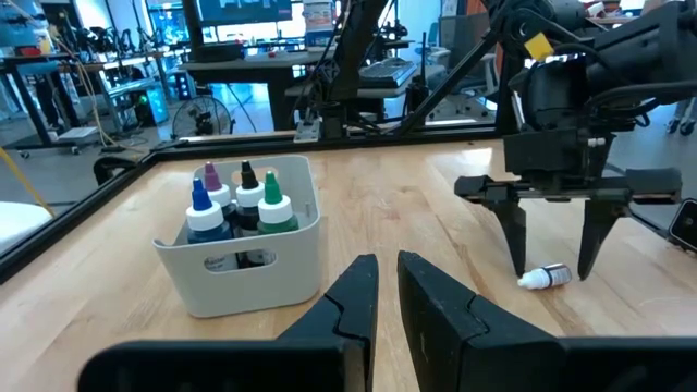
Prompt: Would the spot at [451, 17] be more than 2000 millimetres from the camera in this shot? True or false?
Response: true

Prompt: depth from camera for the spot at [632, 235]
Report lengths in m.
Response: The depth is 0.392 metres.

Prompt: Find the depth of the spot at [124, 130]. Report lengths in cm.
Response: Close to 392.6 centimetres.

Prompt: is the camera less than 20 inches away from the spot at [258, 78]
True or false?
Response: false

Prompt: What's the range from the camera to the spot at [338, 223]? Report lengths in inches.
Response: It's roughly 18.0 inches from the lens.

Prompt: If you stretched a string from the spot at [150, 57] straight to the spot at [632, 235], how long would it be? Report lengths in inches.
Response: approx 196.2 inches

